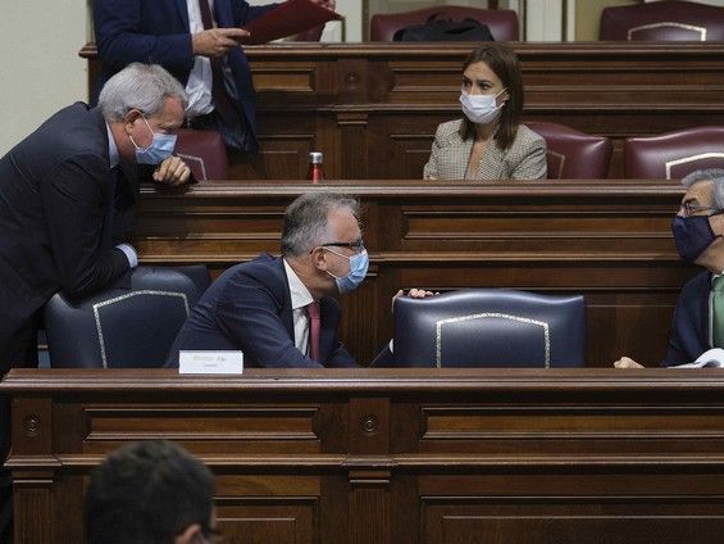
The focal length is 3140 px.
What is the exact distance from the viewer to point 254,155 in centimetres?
980

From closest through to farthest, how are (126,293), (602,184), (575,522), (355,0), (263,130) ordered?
(575,522) < (126,293) < (602,184) < (263,130) < (355,0)

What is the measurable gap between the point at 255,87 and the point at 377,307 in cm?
254

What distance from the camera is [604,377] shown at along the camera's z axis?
5647 millimetres

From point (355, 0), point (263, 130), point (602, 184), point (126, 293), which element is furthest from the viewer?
point (355, 0)

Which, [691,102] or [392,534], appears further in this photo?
[691,102]

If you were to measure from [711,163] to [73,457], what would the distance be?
3535mm

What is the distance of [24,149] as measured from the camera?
6.74 metres

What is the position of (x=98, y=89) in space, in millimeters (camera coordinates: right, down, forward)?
(-769, -532, 9150)

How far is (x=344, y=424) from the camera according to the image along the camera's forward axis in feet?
18.5

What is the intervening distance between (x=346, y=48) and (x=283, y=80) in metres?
0.27

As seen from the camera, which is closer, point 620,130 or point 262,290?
point 262,290

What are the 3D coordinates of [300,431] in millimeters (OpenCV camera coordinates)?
(-111, 287, 5653)

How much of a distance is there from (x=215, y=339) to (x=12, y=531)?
736mm

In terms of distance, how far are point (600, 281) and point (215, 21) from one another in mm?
2102

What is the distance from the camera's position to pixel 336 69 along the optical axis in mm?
10000

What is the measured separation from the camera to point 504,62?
29.3 ft

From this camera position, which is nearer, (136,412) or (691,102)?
(136,412)

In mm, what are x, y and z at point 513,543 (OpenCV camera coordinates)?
(269, 483, 5589)

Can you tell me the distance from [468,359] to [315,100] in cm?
370

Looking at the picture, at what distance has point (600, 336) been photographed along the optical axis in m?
7.74

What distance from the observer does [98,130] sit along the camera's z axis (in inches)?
270

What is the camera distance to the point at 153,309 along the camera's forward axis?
6618 millimetres
